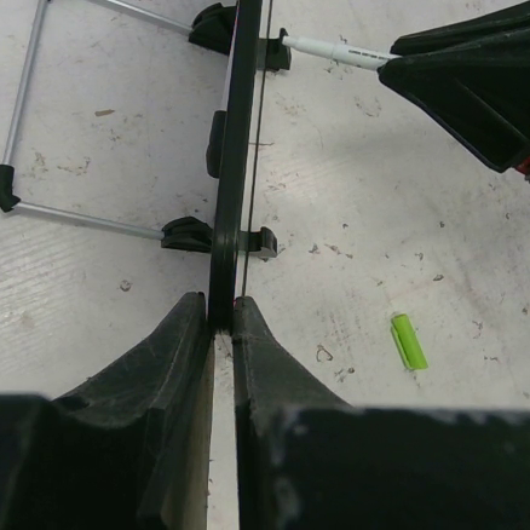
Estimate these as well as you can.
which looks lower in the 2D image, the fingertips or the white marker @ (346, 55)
the fingertips
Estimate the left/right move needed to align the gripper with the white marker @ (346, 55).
0.061 m to the right
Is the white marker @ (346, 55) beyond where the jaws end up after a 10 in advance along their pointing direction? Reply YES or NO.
NO
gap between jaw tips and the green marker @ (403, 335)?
0.266 m
